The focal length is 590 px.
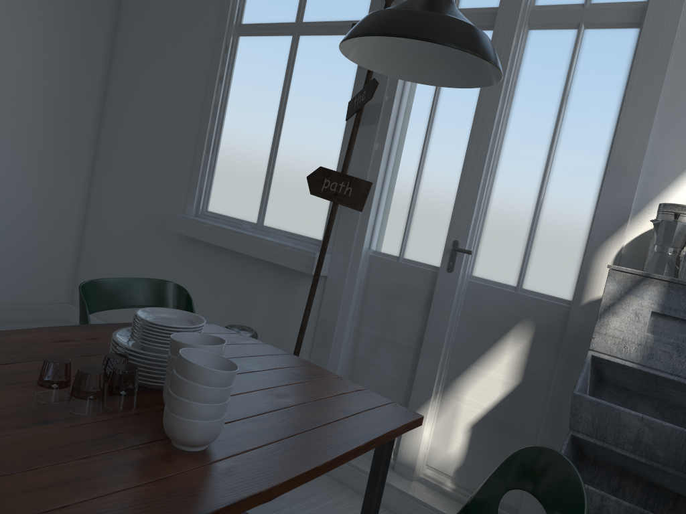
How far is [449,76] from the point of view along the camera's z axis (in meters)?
2.59

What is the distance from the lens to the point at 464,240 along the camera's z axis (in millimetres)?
3131

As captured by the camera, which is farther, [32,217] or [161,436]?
[32,217]

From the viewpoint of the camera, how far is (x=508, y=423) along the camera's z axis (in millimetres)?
3010

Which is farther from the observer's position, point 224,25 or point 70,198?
point 70,198

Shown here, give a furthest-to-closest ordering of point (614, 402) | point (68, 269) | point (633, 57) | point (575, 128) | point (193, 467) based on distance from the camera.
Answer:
point (68, 269) > point (575, 128) > point (633, 57) > point (614, 402) > point (193, 467)

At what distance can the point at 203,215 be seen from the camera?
4.46m

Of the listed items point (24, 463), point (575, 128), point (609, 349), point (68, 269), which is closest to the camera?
point (24, 463)

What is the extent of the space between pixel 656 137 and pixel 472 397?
5.02 feet

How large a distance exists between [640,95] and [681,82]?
0.16m

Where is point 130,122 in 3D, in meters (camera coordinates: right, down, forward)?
(-1.81, -1.24, 5.05)

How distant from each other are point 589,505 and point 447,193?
1.76 meters

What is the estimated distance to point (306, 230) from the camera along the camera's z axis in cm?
390

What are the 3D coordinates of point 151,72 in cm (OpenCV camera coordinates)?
(-158, -161, 490)

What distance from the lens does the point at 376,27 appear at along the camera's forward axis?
2.09 metres

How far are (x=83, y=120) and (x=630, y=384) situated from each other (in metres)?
4.82

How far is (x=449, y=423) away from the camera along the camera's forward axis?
3.21m

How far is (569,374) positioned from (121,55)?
4.49 meters

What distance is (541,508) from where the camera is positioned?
2833 mm

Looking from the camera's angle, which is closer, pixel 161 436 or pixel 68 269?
pixel 161 436

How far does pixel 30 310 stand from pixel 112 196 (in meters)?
1.24

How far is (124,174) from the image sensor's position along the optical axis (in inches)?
199

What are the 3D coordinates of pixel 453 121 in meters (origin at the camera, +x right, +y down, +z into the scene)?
(0.61, -0.81, 3.28)
